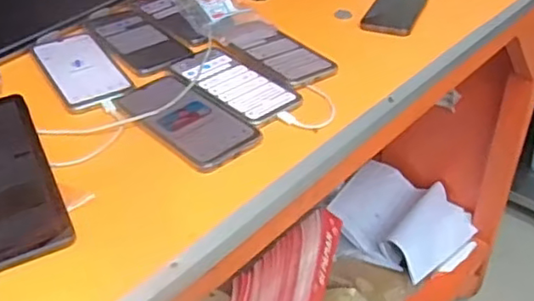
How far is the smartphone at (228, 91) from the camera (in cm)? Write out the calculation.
Edge pixels: (170, 67), (299, 101)
Real size parallel to the image plane ≈ 15.8 cm
Apparent size = √((299 − 170)² + (101 − 67)²) = 133 px
Focal length ≈ 610 px
Depth = focal length × real size / apparent size = 610 × 15.8 / 133 = 72.5 cm
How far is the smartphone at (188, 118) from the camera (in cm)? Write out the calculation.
Edge pixels: (116, 102), (261, 138)
Real size parallel to the image plane ≈ 16.2 cm
Apparent size = √((261 − 116)² + (138 − 102)²) = 149 px
Depth = focal length × real size / apparent size = 610 × 16.2 / 149 = 66.3 cm
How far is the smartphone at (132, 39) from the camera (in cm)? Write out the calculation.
Edge pixels: (86, 25), (191, 54)
Real size parallel to the image plane ≈ 14.5 cm
Apparent size = √((191 − 86)² + (54 − 25)²) = 109 px
Depth = focal length × real size / apparent size = 610 × 14.5 / 109 = 81.1 cm
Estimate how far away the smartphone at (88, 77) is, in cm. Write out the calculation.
Edge pixels: (55, 40), (98, 104)
Real size parallel to the image plane ≈ 9.4 cm
Apparent size = √((98 − 55)² + (104 − 40)²) = 77 px
Depth = focal length × real size / apparent size = 610 × 9.4 / 77 = 74.5 cm
